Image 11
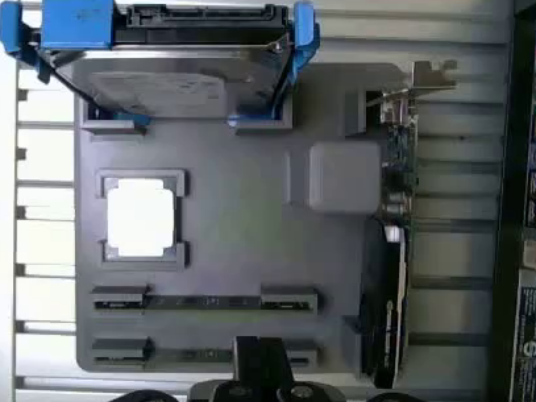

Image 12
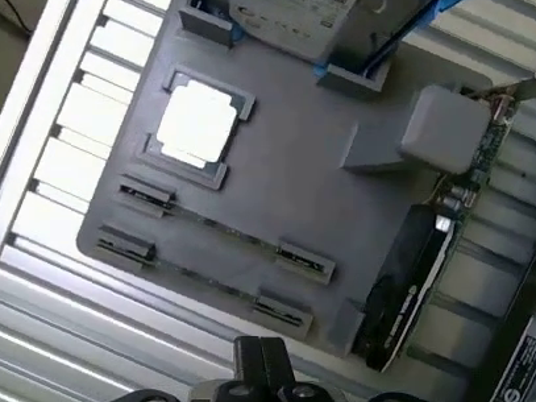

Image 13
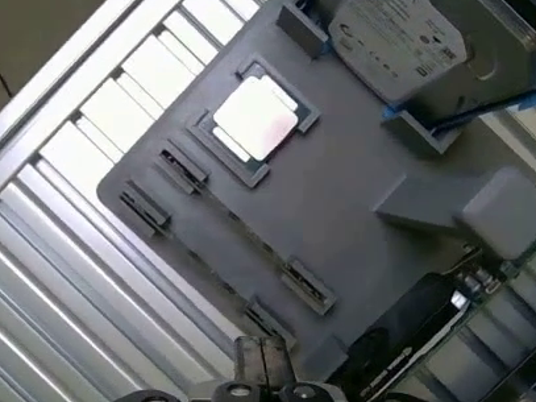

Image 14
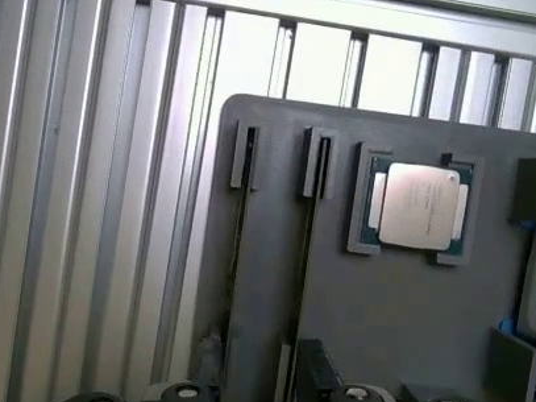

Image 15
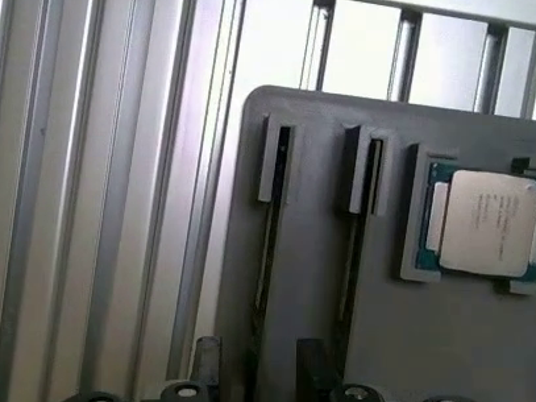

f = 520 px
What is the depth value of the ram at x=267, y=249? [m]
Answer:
0.226
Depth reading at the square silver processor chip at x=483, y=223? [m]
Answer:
0.223
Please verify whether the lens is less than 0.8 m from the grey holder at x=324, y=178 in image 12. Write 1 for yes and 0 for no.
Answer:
1
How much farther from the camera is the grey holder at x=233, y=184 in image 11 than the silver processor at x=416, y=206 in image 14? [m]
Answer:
0.069
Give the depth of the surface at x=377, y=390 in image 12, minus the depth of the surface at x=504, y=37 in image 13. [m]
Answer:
0.155
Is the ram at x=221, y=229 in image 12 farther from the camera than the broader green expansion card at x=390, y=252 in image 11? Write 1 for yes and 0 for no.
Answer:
1
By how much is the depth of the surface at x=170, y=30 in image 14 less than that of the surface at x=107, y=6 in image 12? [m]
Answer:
0.057
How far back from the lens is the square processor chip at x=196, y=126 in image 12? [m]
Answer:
0.321
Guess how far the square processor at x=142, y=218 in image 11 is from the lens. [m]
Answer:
0.325
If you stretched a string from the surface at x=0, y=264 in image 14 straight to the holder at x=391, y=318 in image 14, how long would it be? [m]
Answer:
0.215
